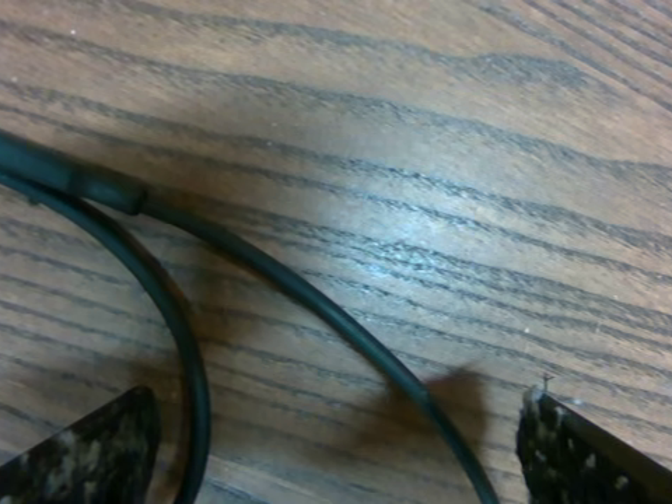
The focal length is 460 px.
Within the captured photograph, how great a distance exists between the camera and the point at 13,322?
0.311 ft

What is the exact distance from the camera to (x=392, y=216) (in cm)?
10.6

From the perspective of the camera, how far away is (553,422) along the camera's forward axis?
0.079m

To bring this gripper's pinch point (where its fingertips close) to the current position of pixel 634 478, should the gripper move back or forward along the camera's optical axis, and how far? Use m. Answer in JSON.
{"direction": "back", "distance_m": 0.035}

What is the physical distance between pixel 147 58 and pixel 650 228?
0.423 feet

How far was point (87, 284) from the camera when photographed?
0.097m

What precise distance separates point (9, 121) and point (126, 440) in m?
0.070

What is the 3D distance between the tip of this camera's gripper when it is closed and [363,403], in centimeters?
1.1

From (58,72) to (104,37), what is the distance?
0.012 metres

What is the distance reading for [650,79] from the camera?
11.6 centimetres

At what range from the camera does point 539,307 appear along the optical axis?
4.38 inches

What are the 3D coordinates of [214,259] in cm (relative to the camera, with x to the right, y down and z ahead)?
(-2.7, 0.2, 10.0)

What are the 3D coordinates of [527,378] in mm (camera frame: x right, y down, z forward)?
(47, 31, 111)

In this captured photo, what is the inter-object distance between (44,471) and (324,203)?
7.0 centimetres

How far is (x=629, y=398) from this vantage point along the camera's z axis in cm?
11.4

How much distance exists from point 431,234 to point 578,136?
1.82 inches

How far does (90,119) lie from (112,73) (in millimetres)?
11

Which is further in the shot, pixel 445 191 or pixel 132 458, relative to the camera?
pixel 445 191

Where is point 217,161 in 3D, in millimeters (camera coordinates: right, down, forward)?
(-26, -20, 101)

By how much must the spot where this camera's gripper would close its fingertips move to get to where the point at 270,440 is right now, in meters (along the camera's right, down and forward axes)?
(-0.015, 0.008, 0.007)

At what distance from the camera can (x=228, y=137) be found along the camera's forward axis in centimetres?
10.1

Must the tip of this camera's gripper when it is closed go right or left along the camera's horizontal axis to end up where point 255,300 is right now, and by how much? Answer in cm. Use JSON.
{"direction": "left", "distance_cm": 1.8}

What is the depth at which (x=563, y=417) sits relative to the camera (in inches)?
3.09

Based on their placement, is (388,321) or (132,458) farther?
(388,321)
